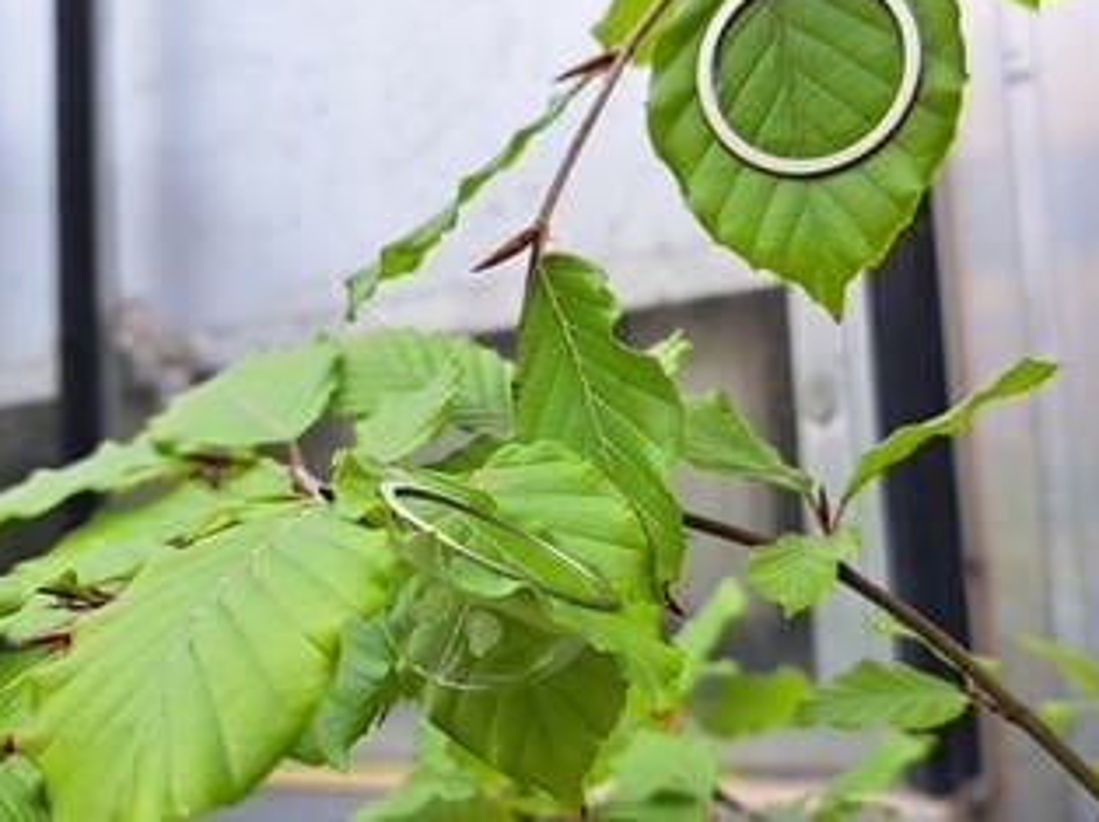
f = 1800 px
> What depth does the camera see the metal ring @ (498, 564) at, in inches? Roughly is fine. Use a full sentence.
Relative to the camera, the metal ring @ (498, 564) sits at a depth of 10in.
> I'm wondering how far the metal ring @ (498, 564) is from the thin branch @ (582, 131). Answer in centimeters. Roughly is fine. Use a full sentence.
Taking depth into account, the thin branch @ (582, 131) and the metal ring @ (498, 564) are 8cm apart.
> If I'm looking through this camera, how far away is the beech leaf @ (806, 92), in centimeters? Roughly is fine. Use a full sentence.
In camera coordinates, the beech leaf @ (806, 92) has a depth of 29cm.
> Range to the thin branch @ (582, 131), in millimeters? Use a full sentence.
The camera is separated from the thin branch @ (582, 131) by 302mm.
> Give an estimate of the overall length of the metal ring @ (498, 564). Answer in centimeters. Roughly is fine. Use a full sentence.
The overall length of the metal ring @ (498, 564) works out to 4cm.
